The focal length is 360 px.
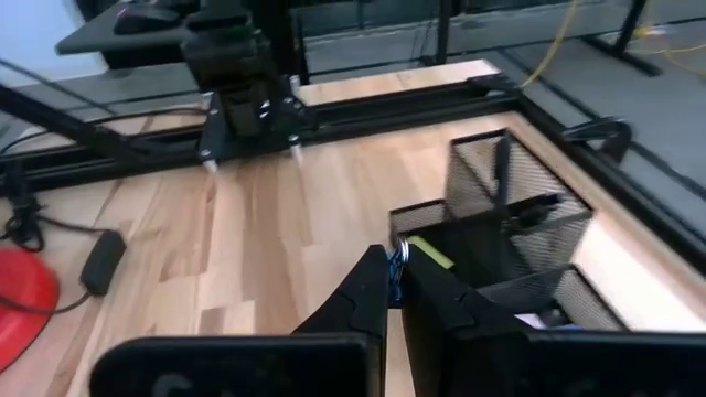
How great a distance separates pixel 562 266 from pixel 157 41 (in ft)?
2.45

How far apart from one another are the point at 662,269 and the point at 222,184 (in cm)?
44.1

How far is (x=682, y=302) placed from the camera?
0.910 ft

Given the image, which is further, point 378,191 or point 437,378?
point 378,191

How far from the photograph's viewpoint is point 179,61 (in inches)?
27.38

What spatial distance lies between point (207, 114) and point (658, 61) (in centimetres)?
306.9

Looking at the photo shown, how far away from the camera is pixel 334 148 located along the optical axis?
1.517 feet

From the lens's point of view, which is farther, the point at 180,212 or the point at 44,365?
the point at 180,212

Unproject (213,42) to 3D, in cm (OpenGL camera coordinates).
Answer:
(-15.0, 15.9, -36.2)

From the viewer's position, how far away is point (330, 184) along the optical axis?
40.8 cm

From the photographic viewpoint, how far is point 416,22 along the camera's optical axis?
3419mm

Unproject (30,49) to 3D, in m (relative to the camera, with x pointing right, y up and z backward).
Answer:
(-2.414, 1.091, -2.592)

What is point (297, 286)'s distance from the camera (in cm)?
31.0

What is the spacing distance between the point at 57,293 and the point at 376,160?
0.34 m

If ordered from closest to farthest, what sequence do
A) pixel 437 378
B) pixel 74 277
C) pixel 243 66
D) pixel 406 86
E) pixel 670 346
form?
pixel 670 346 → pixel 437 378 → pixel 74 277 → pixel 243 66 → pixel 406 86

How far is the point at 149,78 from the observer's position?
8.305 feet

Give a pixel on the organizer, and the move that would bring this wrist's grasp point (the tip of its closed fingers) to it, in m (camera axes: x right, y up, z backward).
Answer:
[496,211], offset (0.084, 0.010, -0.139)

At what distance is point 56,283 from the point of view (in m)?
0.32
